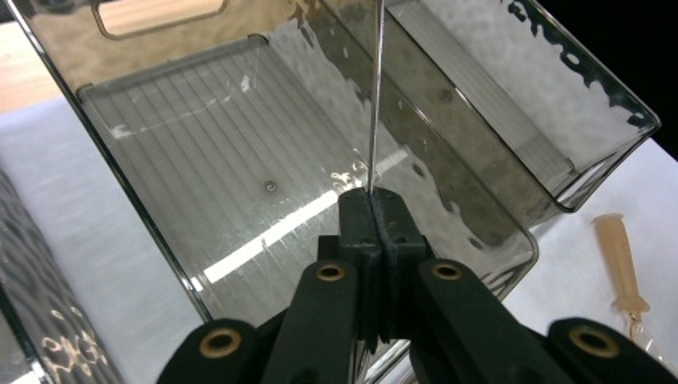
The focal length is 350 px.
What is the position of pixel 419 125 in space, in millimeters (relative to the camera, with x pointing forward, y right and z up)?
(207, 48, 40)

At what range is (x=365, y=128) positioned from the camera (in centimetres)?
26.6

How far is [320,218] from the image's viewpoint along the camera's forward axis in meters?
0.240

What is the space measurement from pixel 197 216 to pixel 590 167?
32.3 cm

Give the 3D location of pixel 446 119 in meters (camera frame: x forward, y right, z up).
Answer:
(0.234, 0.073, 0.049)

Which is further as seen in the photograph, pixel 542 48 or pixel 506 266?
pixel 542 48

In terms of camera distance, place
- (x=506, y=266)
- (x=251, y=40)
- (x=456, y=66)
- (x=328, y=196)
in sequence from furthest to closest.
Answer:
(x=456, y=66)
(x=251, y=40)
(x=328, y=196)
(x=506, y=266)

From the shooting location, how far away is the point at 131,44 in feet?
0.764

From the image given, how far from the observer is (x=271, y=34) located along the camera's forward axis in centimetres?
29.0

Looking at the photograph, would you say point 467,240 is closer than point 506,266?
No

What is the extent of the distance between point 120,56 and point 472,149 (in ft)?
0.804

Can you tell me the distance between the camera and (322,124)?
0.900ft

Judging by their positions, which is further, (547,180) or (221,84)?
(547,180)

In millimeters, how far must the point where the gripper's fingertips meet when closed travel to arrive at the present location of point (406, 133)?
120

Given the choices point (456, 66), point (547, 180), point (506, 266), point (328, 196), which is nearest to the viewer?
point (506, 266)

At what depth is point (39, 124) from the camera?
217mm

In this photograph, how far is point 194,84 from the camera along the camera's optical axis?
0.260 meters

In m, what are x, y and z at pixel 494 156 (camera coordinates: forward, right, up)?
(0.219, 0.099, 0.023)

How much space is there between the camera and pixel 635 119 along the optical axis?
0.278m

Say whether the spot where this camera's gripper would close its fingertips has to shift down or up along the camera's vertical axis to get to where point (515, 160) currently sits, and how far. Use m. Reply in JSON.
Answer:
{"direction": "up", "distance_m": 0.027}

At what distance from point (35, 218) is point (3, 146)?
0.171 feet

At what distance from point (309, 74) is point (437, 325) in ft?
0.822

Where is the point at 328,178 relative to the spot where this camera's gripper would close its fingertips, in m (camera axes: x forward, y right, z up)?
(0.141, -0.017, 0.018)

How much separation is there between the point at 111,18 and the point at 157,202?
11.6 cm

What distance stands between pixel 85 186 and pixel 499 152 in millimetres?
255

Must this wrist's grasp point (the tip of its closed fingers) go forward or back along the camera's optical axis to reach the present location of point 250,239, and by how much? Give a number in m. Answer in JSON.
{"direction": "forward", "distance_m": 0.108}

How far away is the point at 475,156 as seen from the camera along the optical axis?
0.229m
